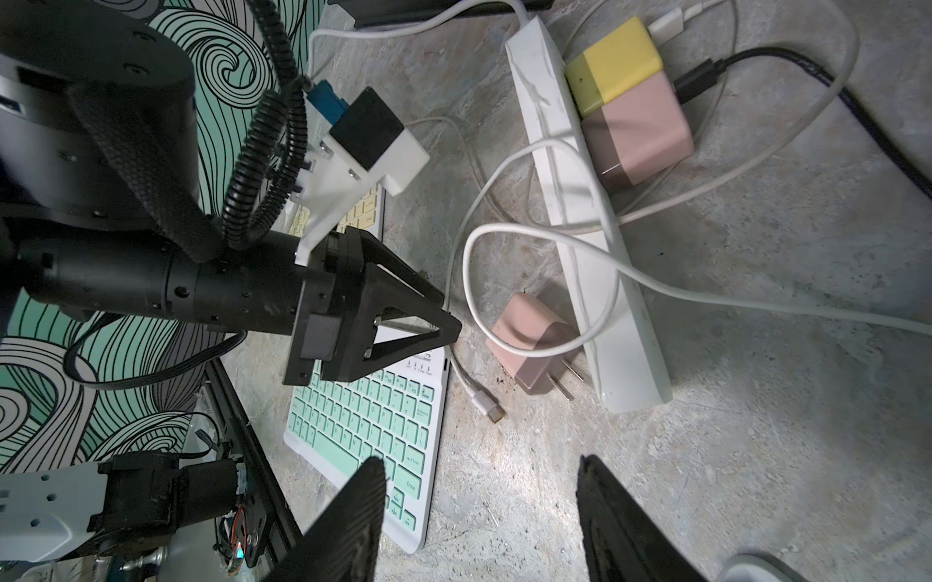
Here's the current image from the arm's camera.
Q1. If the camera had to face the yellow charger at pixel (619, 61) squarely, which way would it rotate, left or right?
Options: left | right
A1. right

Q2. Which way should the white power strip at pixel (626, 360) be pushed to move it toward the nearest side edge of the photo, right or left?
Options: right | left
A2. right

